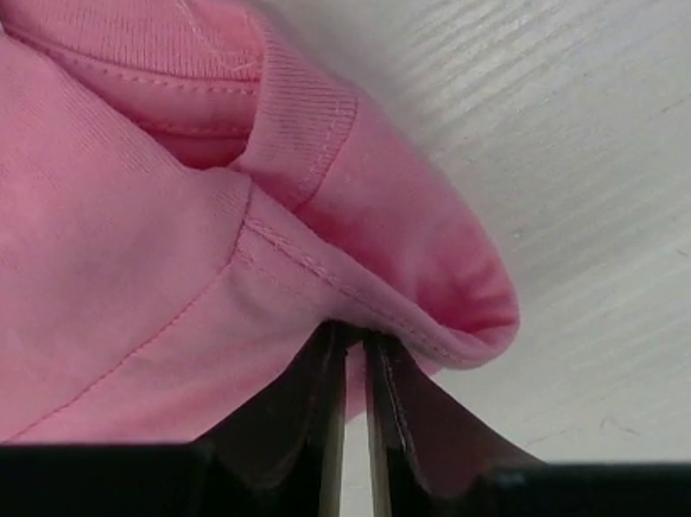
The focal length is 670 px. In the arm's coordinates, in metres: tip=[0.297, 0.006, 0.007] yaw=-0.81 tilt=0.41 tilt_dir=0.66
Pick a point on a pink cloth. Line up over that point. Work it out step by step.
Pink cloth: at (61, 262)
Going straight down, the gripper lands at: (355, 335)
Offset right in the image ≈ -0.059 m
Offset up in the image ≈ 0.023 m
Image right, in the arm's axes = (cos(yaw), sin(yaw)) = (cos(-0.81), sin(-0.81)) = (0.689, -0.724)
Image up, in the arm's axes = (-sin(yaw), cos(yaw)) = (0.724, 0.689)
Move = offset right × image right + offset up × image up = -0.059 × (0.689, -0.724) + 0.023 × (0.724, 0.689) = (-0.024, 0.059) m
New position = tip + move = (0.297, 0.006) + (-0.024, 0.059) = (0.273, 0.065) m
Length of the move = √((-0.024)² + 0.059²) = 0.064 m
Lined up before moving (within 0.02 m)? 0.064 ≥ 0.02, so no
